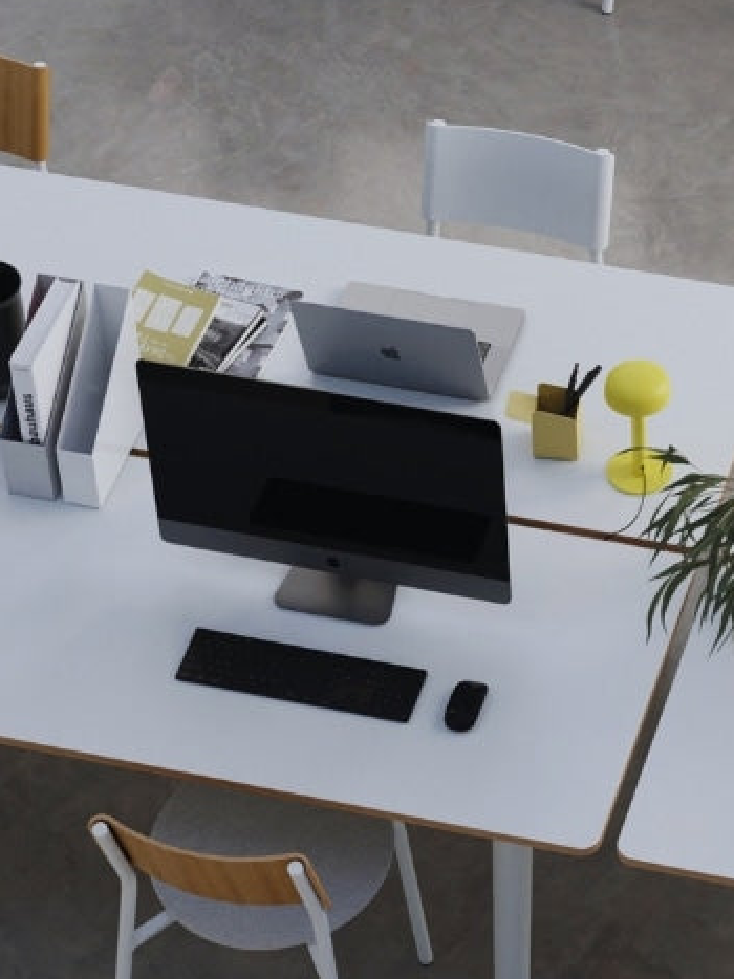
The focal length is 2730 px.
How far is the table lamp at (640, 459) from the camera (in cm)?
446.9
